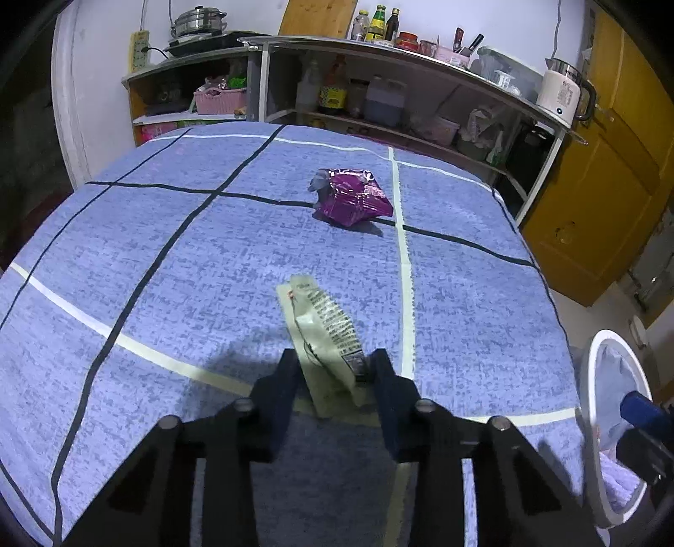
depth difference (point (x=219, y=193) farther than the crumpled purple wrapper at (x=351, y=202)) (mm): 37
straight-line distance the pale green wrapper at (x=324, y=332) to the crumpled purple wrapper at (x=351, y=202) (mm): 95
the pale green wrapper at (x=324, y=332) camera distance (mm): 128
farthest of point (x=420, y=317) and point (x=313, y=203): point (x=313, y=203)
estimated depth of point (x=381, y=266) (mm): 173
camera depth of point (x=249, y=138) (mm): 302
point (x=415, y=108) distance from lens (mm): 906
